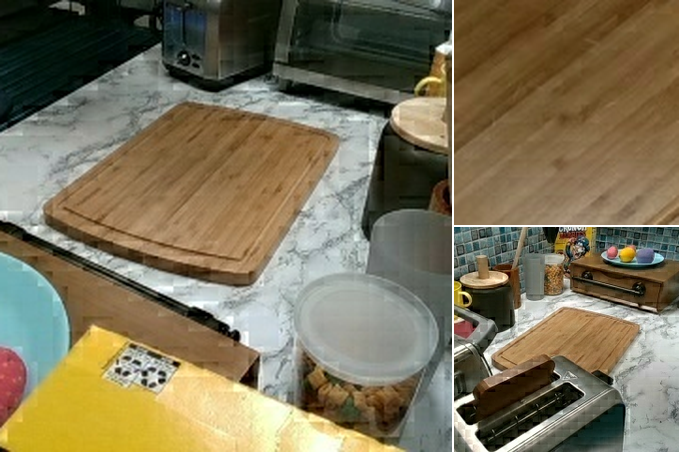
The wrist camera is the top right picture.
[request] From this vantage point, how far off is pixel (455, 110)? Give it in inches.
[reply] Looks like 18 inches.
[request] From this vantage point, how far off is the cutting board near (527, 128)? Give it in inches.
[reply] Looks like 18 inches.
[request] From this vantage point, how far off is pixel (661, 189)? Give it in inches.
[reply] Looks like 18 inches.
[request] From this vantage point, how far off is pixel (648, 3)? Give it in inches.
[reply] Looks like 18 inches.
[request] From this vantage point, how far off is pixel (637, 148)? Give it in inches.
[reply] Looks like 18 inches.
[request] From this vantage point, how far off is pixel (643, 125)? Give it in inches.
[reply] Looks like 18 inches.
